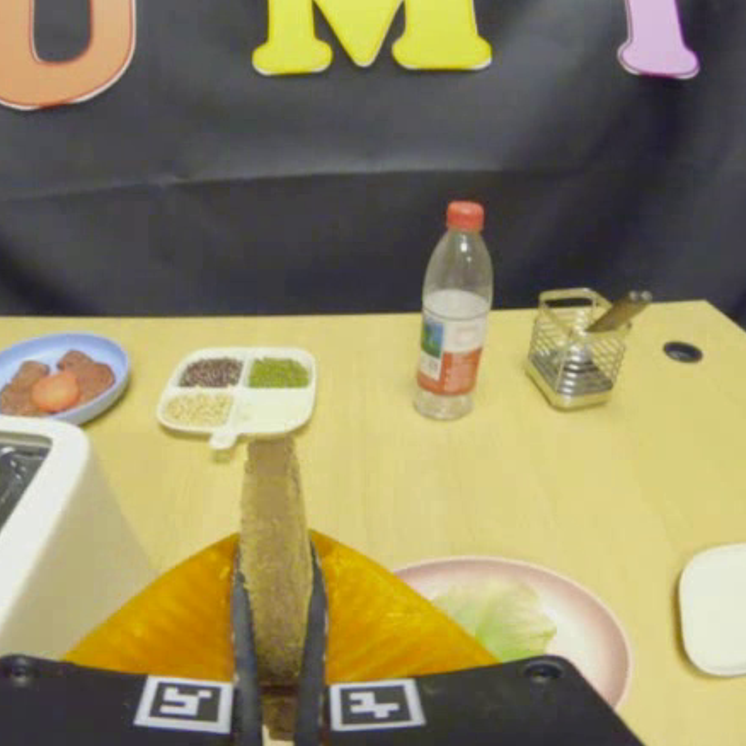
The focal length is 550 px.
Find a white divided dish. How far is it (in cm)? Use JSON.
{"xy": [264, 413], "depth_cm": 52.6}
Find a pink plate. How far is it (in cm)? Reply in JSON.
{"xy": [591, 646], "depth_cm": 23.2}
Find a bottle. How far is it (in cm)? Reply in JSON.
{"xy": [462, 276], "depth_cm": 46.5}
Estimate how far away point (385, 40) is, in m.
0.716
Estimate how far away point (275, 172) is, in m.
0.795
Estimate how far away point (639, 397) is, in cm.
52.5
